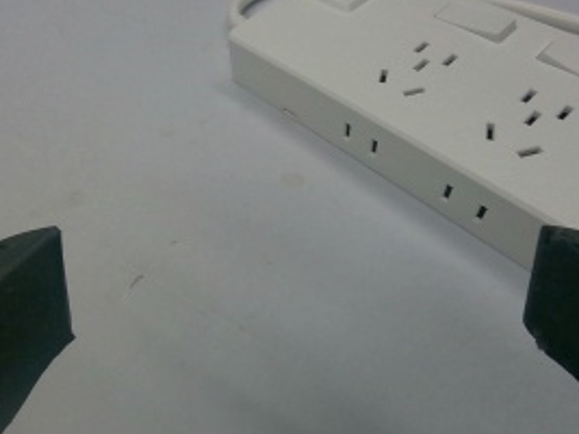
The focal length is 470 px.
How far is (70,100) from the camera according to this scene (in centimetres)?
21.9

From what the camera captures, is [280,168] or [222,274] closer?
[222,274]

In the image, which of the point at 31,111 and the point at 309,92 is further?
the point at 31,111

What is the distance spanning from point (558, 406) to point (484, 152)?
76 millimetres

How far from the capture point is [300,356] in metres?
0.145

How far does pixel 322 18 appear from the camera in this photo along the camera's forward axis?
0.667ft

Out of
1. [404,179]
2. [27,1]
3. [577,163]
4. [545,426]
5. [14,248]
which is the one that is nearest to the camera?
[14,248]

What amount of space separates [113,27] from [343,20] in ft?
0.436

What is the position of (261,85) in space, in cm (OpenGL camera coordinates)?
(-1.3, 5.7, -20.5)

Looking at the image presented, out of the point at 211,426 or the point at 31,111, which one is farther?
the point at 31,111

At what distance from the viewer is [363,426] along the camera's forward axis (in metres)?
0.134

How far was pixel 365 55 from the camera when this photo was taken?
188mm

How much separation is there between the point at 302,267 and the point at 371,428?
0.054 metres

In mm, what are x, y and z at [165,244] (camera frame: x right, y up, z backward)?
(-46, -10, -170)

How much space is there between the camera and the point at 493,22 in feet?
0.629

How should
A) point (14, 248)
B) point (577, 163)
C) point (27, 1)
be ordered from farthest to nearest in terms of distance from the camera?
point (27, 1)
point (577, 163)
point (14, 248)

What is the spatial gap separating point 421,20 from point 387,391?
0.146m

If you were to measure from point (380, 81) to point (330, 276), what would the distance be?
77 millimetres

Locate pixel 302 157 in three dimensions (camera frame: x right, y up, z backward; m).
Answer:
(0.005, 0.024, -0.191)

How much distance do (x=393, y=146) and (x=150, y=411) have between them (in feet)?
0.386

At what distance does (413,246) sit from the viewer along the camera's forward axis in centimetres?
16.6

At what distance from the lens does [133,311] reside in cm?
15.5

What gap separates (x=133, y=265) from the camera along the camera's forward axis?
165 millimetres
